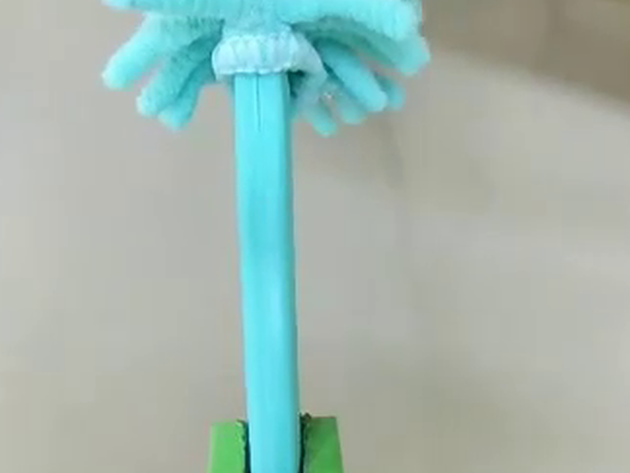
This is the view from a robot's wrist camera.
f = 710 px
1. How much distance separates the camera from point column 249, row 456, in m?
About 0.129 m.
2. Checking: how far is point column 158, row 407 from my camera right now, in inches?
Its depth is about 15.5 in.
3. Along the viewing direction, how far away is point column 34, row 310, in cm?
Point column 34, row 310 sits about 41.6 cm away.
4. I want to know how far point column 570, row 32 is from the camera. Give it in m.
The depth is 0.355 m.
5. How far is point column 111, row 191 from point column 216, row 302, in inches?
It's about 3.7 in.
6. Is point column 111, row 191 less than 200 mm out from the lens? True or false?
false
